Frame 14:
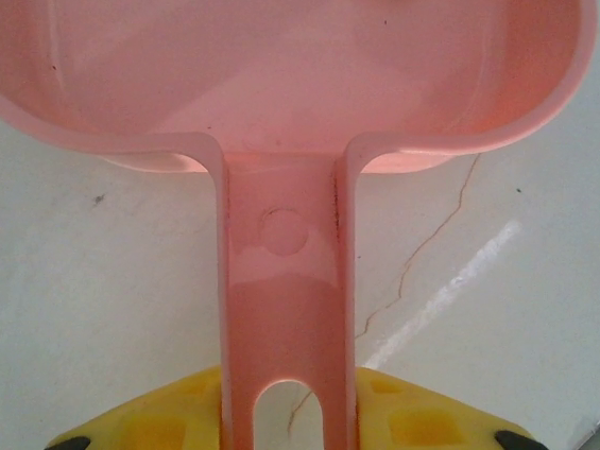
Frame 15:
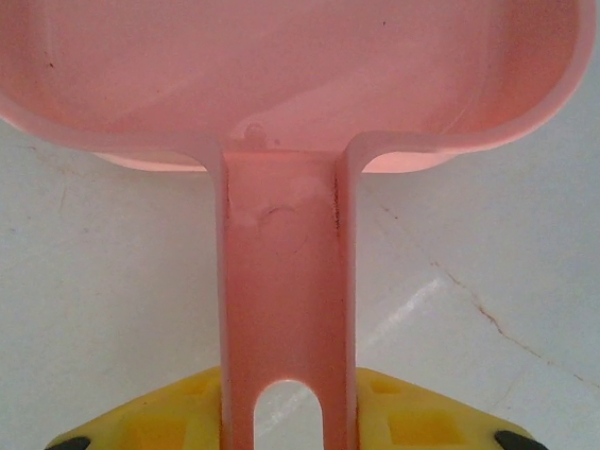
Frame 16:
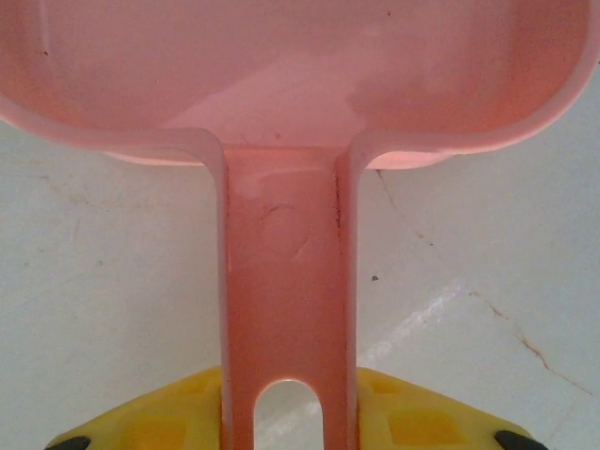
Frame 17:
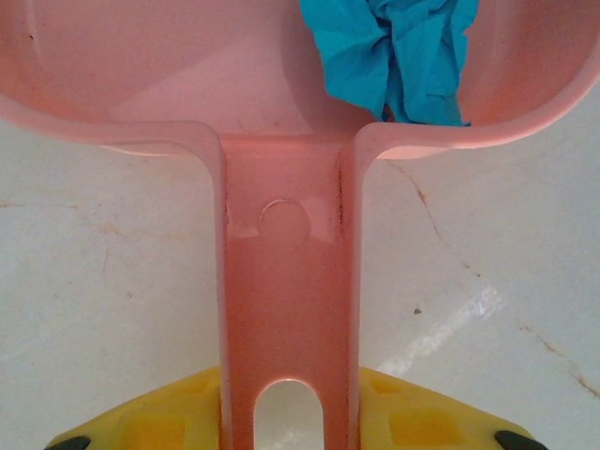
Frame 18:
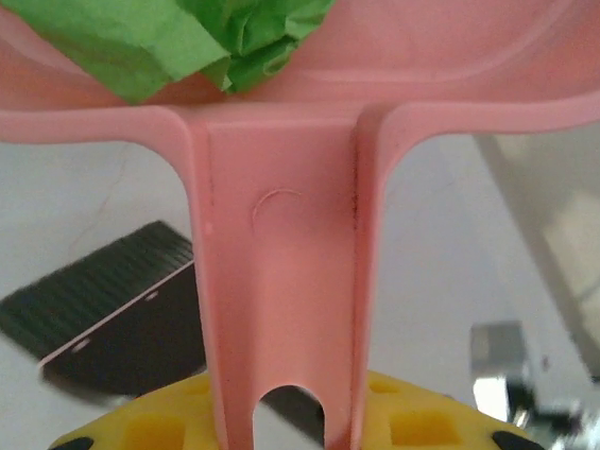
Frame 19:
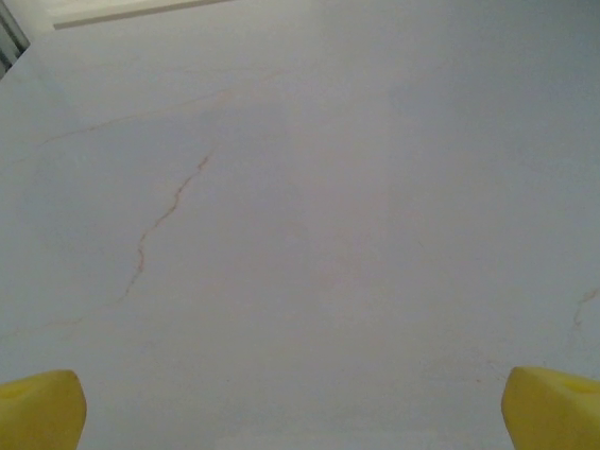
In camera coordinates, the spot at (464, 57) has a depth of 27.0 centimetres.
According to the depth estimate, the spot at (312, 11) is 34.7 centimetres from the camera.
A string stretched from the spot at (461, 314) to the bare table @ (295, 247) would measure 7.4 centimetres.
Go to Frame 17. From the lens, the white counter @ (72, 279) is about 10.2 centimetres away.
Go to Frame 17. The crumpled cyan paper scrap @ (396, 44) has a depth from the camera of 9.3 centimetres.
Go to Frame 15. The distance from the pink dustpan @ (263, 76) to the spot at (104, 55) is 4.2 centimetres.
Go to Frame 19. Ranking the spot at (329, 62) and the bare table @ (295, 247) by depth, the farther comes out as the spot at (329, 62).
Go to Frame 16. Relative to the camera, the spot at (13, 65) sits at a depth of 9.1 centimetres.
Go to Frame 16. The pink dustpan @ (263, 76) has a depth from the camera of 11.2 centimetres.
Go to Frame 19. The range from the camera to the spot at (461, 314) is 15.8 centimetres.
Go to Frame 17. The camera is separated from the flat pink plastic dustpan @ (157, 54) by 10.3 centimetres.
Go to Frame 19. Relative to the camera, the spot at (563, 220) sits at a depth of 18.0 centimetres.
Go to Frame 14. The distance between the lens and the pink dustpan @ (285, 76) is 11.6 centimetres.
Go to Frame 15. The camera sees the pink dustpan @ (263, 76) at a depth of 11.6 centimetres.
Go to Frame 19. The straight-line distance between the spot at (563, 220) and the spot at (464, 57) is 13.8 centimetres.
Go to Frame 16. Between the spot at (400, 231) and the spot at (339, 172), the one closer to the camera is the spot at (339, 172).
